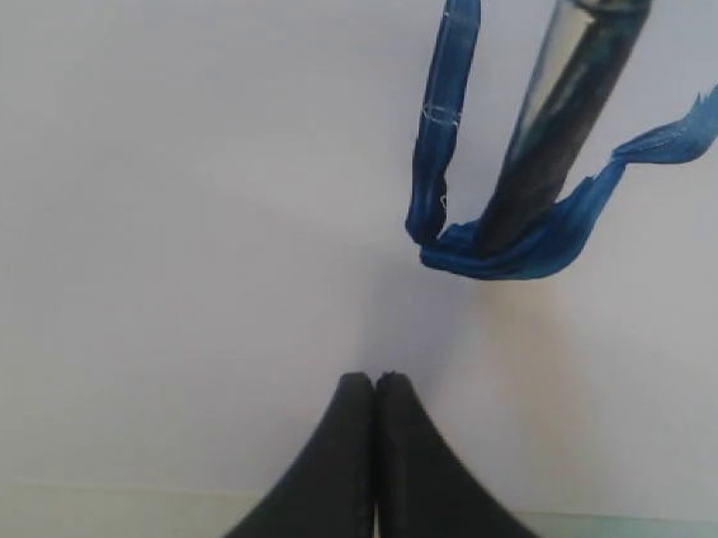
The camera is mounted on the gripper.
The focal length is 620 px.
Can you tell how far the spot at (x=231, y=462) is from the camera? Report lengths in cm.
The spot at (x=231, y=462) lies at roughly 13.6cm from the camera.
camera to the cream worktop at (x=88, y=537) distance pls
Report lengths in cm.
Relative to the camera, the cream worktop at (x=88, y=537) sits at a depth of 12.8cm.
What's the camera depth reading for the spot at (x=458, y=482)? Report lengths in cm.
Along the camera's viewing axis, the spot at (x=458, y=482) is 8.1cm out.
